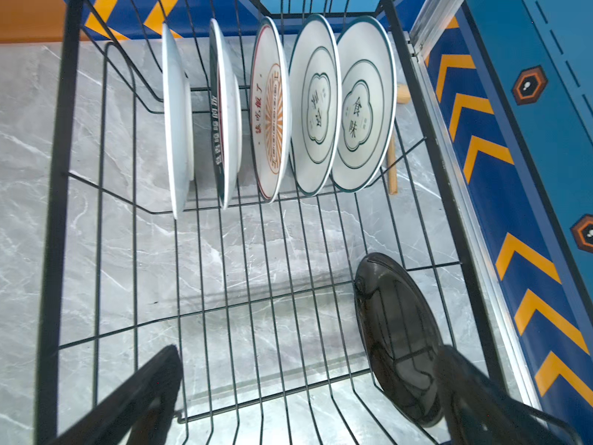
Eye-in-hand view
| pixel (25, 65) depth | 38.0 cm |
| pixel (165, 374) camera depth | 8.6 cm |
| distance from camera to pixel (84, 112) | 37.0 cm |
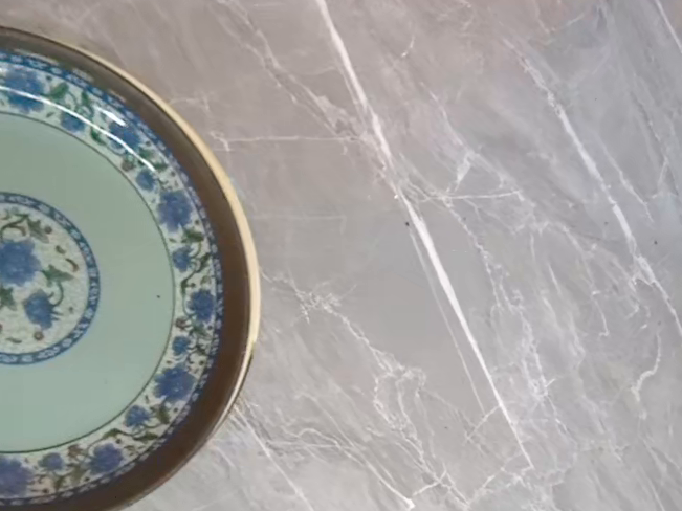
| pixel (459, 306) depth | 32.9 cm |
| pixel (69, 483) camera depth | 21.1 cm |
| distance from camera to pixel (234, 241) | 26.3 cm |
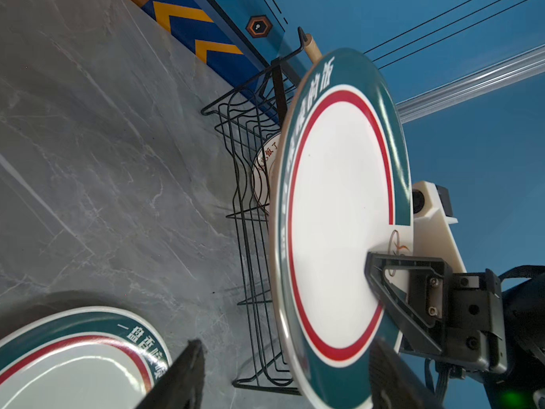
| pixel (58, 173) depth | 25.4 cm |
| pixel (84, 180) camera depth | 27.1 cm |
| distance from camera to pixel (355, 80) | 15.6 cm |
